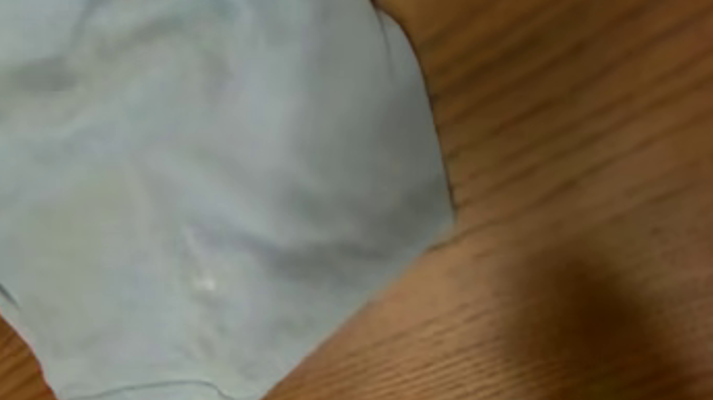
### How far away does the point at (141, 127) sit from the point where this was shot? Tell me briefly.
From where the picture was taken, the point at (141, 127) is about 24.5 cm away.

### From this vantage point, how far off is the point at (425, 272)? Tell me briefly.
The z-distance from the camera to the point at (425, 272) is 26.5 cm.

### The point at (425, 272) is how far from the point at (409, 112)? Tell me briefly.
A string stretched from the point at (409, 112) to the point at (425, 272) would measure 6.4 cm.

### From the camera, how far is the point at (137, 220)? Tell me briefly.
Measured from the camera, the point at (137, 220) is 26.2 cm away.

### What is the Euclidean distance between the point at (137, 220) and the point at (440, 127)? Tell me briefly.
Straight-line distance, the point at (137, 220) to the point at (440, 127): 12.2 cm.

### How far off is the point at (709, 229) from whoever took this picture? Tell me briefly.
The point at (709, 229) sits 25.1 cm from the camera.

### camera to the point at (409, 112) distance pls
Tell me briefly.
The point at (409, 112) appears at a camera distance of 23.7 cm.

